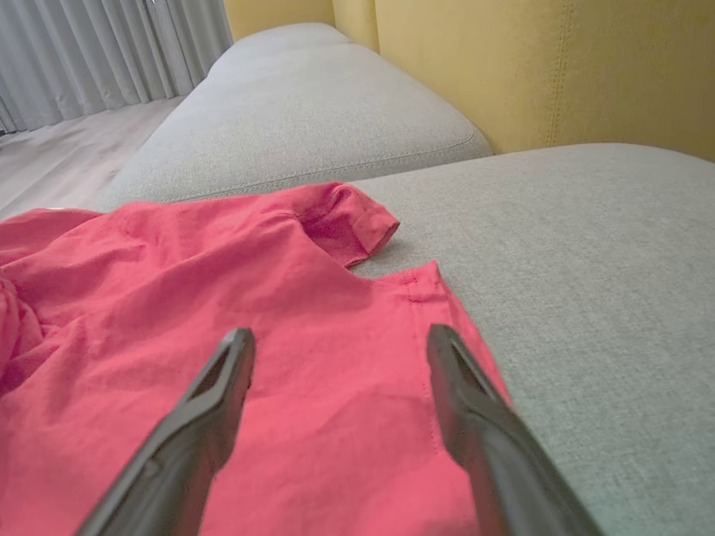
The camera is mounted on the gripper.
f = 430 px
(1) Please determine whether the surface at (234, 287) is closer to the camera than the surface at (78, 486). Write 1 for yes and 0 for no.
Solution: 0
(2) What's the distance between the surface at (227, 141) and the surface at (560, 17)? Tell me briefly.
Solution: Best guess: 425 mm.
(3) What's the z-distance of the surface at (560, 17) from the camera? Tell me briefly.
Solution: 476 mm or so.
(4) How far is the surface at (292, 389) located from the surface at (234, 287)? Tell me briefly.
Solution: Close to 57 mm.
